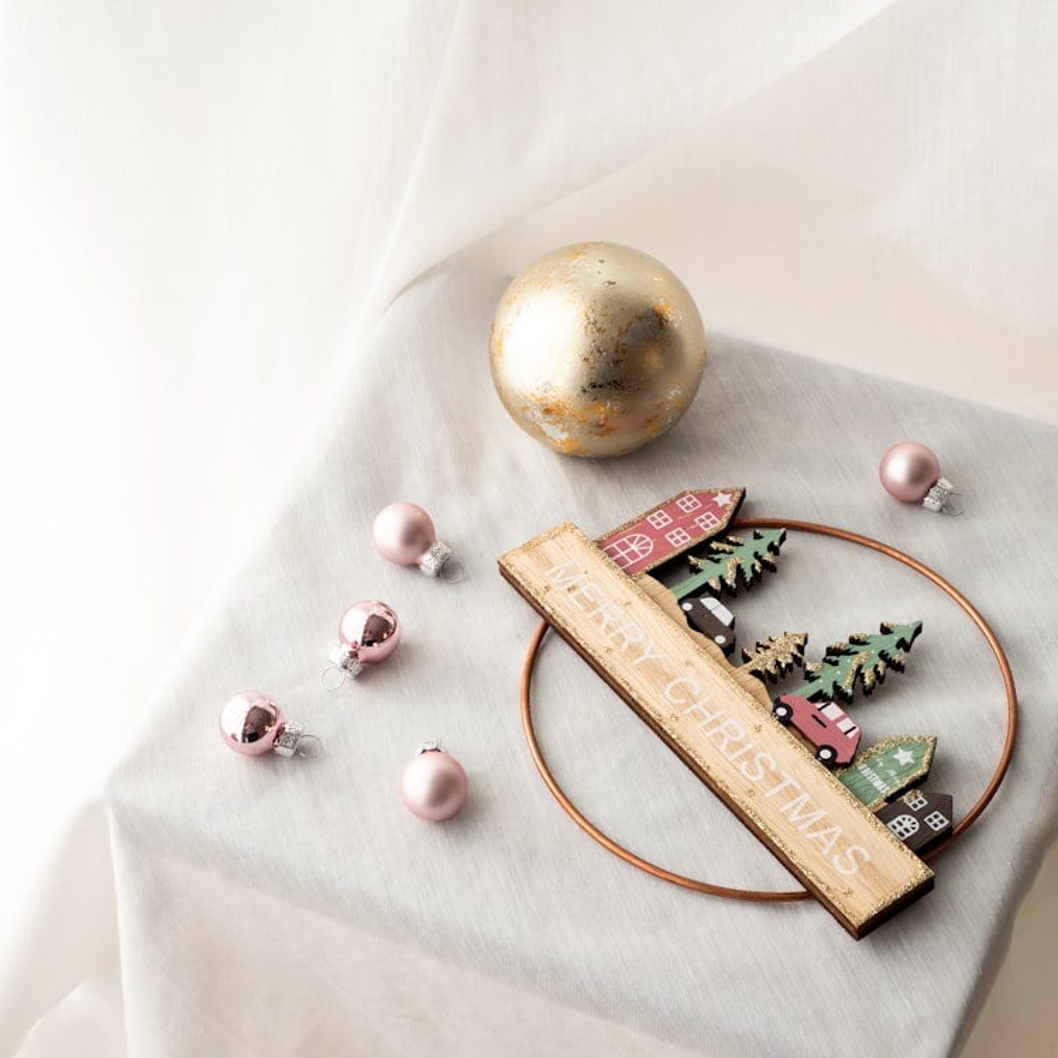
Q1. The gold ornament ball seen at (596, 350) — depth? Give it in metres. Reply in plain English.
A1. The picture puts the gold ornament ball seen at (596, 350) at a depth of 0.986 meters.

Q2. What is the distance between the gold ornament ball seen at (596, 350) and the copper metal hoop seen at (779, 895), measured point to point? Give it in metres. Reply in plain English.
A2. From the gold ornament ball seen at (596, 350) to the copper metal hoop seen at (779, 895) it is 0.234 meters.

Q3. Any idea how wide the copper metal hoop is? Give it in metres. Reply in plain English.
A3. The copper metal hoop is roughly 0.176 meters across.

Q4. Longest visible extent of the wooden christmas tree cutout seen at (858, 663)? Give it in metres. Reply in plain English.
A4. The length of the wooden christmas tree cutout seen at (858, 663) is about 0.055 meters.

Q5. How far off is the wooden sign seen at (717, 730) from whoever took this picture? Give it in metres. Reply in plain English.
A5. The wooden sign seen at (717, 730) is at a depth of 0.930 meters.

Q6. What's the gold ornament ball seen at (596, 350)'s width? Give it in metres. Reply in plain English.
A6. From the image, the width of the gold ornament ball seen at (596, 350) is estimated at 0.086 meters.

